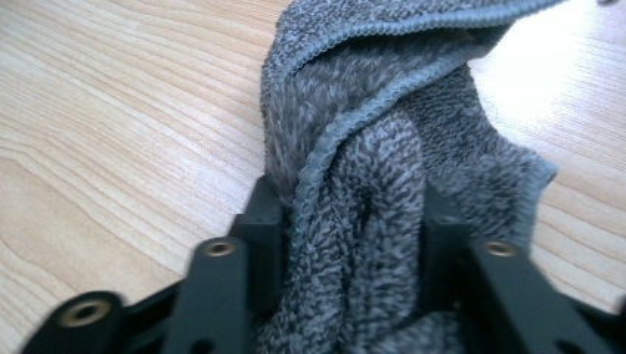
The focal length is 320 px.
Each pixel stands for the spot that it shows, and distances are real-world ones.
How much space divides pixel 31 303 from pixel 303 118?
0.338ft

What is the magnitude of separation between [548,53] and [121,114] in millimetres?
209

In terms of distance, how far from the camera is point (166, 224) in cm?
11.4

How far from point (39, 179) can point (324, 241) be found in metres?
0.12

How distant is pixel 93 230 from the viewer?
0.11 m

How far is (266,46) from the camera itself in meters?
0.17

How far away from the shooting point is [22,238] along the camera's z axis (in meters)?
0.11

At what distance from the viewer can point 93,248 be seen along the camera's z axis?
10.9 centimetres

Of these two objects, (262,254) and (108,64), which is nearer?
(262,254)

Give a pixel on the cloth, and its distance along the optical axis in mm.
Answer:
[355, 221], 78 mm

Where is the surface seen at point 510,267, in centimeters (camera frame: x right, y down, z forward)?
(3.8, 1.8, 6.2)

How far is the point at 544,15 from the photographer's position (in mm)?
180

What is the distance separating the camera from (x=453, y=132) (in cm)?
10.2

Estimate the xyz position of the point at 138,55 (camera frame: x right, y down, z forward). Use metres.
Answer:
(-0.089, -0.062, 0.163)

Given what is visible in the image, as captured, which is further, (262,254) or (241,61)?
(241,61)

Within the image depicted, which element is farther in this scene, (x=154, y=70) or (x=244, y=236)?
(x=154, y=70)

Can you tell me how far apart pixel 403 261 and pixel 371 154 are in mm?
26

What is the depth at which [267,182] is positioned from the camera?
9.4cm
